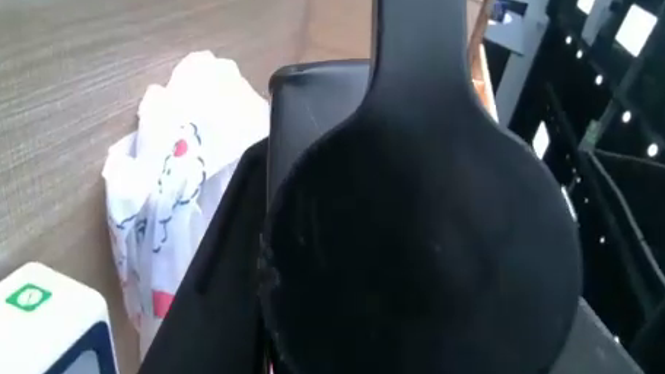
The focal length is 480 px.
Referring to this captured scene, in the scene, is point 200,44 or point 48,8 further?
point 200,44

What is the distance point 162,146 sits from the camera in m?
0.32

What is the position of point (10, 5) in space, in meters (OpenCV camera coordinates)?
(-0.136, -0.077, 0.192)

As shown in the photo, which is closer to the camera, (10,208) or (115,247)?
(10,208)

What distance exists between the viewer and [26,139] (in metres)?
0.23

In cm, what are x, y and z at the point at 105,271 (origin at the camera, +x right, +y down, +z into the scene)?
(-16.8, 6.2, 34.3)

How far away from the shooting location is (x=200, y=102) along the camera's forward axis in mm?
332

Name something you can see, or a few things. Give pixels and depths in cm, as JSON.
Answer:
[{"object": "bag", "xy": [171, 196], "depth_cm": 32.3}]

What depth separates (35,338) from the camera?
0.706 ft

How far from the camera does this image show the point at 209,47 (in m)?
0.39

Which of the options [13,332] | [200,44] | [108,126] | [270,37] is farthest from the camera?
[270,37]

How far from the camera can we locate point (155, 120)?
32.8cm

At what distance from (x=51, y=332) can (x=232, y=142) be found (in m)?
0.16

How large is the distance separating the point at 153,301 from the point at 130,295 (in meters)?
0.03

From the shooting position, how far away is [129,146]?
318 millimetres

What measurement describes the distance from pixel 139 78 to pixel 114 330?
0.22m

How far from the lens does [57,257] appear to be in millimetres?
279

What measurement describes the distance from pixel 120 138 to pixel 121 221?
59 mm
